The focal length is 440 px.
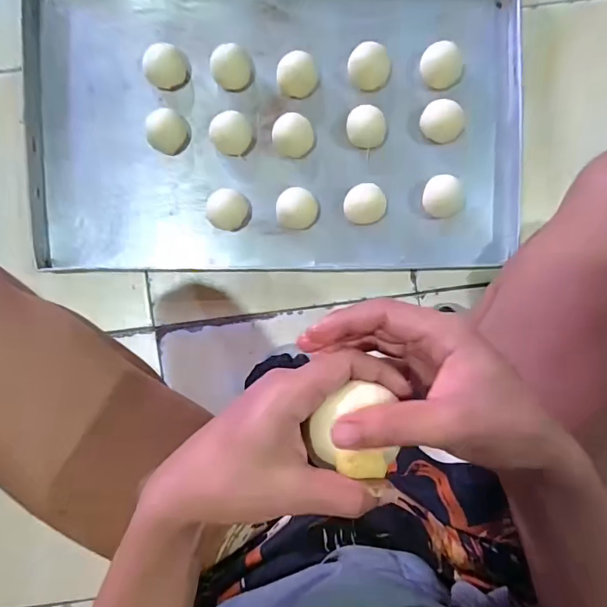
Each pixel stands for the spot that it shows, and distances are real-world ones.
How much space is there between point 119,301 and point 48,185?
19.8 centimetres

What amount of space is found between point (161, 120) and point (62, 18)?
227mm

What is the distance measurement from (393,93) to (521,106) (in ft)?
0.62

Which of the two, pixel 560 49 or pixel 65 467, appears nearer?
pixel 65 467

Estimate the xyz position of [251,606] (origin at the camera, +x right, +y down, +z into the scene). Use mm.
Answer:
(-40, 234, 324)

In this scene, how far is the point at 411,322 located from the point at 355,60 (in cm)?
55.3

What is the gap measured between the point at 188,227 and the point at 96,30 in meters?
0.32

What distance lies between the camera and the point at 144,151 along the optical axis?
0.71m

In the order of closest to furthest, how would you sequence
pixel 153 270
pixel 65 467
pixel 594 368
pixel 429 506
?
pixel 594 368, pixel 65 467, pixel 429 506, pixel 153 270

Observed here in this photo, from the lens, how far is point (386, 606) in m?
0.31

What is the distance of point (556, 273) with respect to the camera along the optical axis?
290mm

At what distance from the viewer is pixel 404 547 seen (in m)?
0.37

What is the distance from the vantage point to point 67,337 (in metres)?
0.34

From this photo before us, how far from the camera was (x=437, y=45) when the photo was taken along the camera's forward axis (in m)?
0.65

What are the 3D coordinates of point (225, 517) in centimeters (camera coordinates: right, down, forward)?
(-3.9, 10.6, 21.2)

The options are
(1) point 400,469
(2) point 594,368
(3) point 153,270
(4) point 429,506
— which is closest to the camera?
(2) point 594,368

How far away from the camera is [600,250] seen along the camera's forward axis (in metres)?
0.27

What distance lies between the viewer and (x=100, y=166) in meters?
0.70

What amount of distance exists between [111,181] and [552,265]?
633 mm

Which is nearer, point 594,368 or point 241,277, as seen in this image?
point 594,368

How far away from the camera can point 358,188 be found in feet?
2.16

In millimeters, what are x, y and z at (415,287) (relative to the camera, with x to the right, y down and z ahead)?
(172, -23, 673)

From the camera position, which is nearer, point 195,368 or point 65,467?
point 65,467
